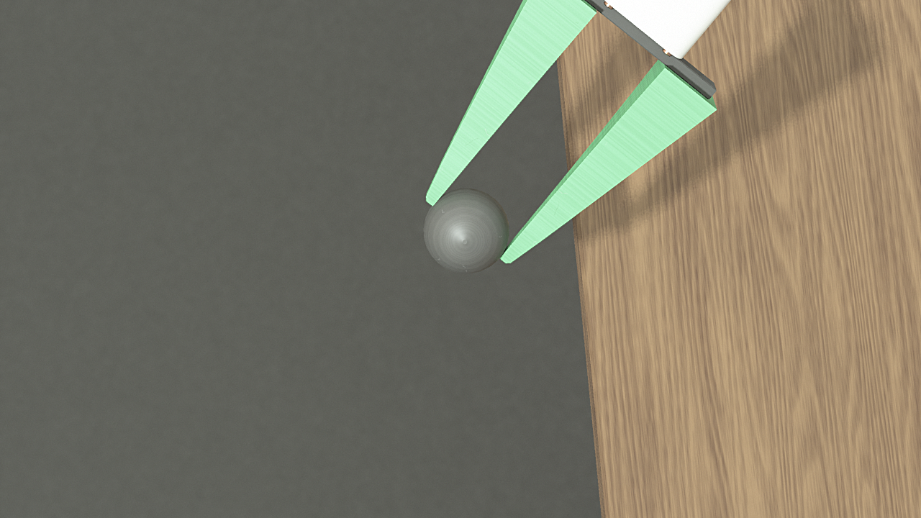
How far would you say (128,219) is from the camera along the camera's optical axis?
75.25 inches

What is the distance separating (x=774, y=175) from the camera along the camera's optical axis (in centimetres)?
128.4

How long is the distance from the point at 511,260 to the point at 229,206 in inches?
31.87

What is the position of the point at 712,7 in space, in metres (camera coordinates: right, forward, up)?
(0.113, 1.090, 0.112)

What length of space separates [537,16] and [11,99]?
923mm

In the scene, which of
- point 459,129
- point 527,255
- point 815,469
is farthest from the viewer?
point 527,255

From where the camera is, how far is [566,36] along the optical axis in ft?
3.59

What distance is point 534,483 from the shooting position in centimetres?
187.4

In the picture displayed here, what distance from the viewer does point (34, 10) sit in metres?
1.95

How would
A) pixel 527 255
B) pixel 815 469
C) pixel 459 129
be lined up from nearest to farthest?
pixel 459 129 → pixel 815 469 → pixel 527 255

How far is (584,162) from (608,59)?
0.19 metres

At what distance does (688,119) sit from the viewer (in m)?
1.10

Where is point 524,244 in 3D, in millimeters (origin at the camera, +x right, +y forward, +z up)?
(30, 1130, 7)

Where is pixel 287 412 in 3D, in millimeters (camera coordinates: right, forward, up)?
(-133, 1882, -118)

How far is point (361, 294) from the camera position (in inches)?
74.87

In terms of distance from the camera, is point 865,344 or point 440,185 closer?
point 440,185

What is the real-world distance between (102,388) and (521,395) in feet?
1.06

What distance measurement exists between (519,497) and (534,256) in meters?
0.19

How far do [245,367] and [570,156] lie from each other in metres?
0.66

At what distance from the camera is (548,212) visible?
1.12m

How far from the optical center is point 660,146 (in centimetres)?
110.8

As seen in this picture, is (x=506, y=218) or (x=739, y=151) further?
(x=739, y=151)
